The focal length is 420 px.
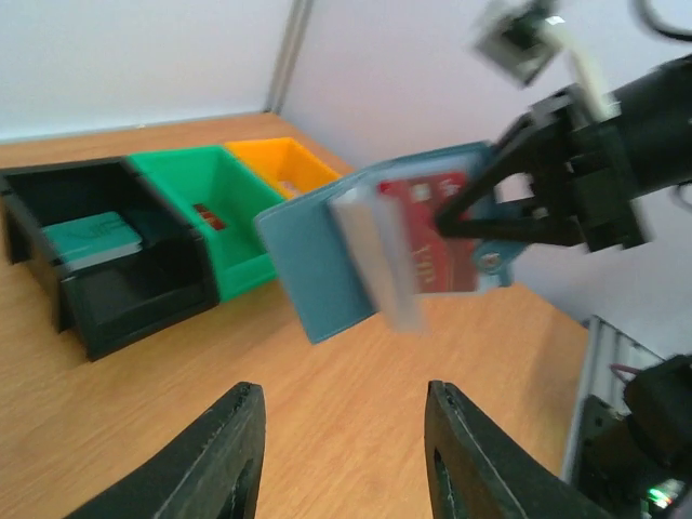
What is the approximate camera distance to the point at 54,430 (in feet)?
0.960

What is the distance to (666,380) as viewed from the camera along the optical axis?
37.4 centimetres

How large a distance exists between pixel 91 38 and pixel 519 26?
21.73 inches

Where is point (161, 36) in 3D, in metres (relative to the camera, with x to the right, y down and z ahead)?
(-0.261, -0.318, 0.605)

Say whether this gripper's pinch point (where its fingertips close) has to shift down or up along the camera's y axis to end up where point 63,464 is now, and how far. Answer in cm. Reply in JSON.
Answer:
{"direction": "down", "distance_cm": 10.5}

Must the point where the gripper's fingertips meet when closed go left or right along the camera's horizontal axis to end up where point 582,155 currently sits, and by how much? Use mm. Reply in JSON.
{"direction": "right", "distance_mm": 109}

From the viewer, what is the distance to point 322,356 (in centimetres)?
43.1

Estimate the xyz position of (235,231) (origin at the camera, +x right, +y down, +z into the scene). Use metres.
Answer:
(-0.133, -0.030, 0.525)

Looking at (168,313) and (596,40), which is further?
(596,40)

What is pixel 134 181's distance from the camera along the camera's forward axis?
42.0 centimetres

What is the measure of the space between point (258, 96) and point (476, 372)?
2.183 feet

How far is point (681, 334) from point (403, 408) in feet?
1.675

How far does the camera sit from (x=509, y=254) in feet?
0.862

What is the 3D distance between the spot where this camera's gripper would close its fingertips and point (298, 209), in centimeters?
18.7

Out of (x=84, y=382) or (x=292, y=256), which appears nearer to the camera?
(x=292, y=256)

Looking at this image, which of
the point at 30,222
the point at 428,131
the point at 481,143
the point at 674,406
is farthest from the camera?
the point at 428,131

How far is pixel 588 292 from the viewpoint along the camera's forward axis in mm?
687

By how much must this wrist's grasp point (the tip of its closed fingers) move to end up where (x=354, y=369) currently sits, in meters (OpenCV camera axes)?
(0.011, 0.082, 0.338)

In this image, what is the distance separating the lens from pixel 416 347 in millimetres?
491

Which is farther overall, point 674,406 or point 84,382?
point 674,406

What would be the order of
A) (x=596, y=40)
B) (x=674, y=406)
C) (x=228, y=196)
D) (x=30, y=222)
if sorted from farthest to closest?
(x=596, y=40)
(x=228, y=196)
(x=674, y=406)
(x=30, y=222)

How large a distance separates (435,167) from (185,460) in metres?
0.225

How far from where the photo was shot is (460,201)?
0.820 ft

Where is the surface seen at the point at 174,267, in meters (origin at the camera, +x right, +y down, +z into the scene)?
(-0.166, 0.011, 0.416)

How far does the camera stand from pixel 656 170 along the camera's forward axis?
0.196 m

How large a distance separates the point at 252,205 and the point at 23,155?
0.278m

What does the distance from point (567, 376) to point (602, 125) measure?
1.500 ft
